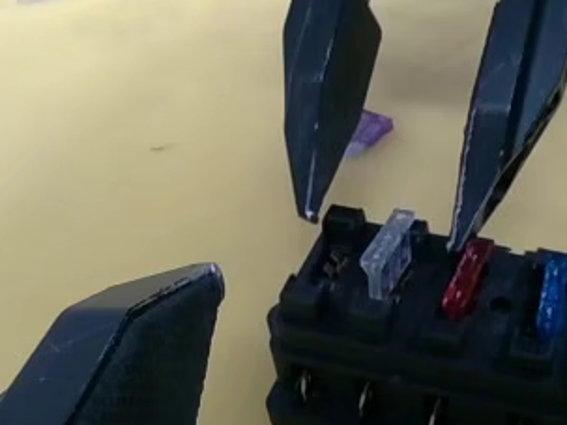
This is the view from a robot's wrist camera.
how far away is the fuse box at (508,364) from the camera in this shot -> Roughly 138 millimetres.
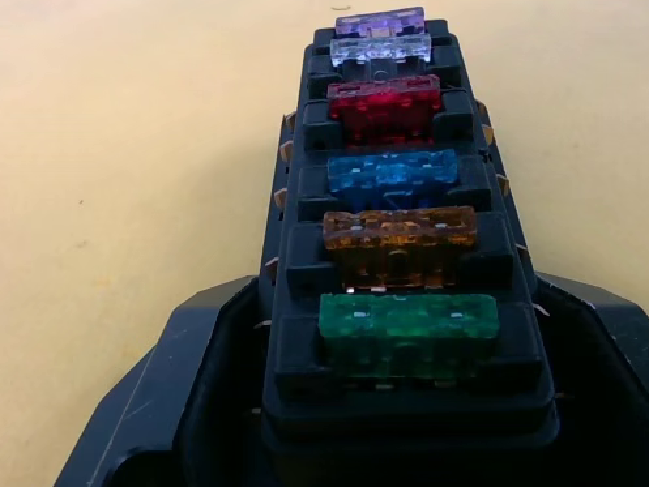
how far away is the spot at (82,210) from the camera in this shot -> Roughly 146 millimetres.
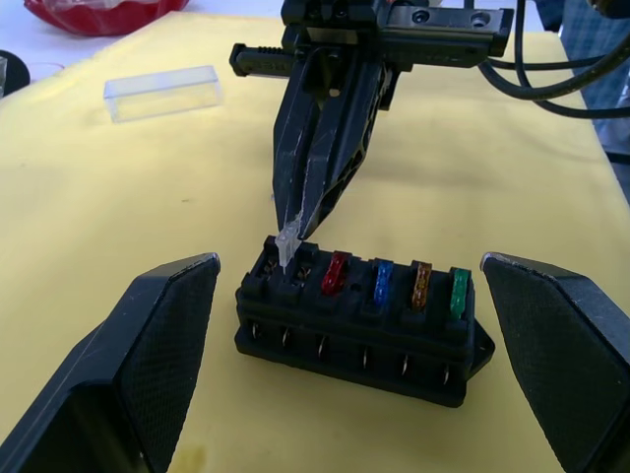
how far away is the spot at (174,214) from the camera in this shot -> Roughly 241 millimetres.
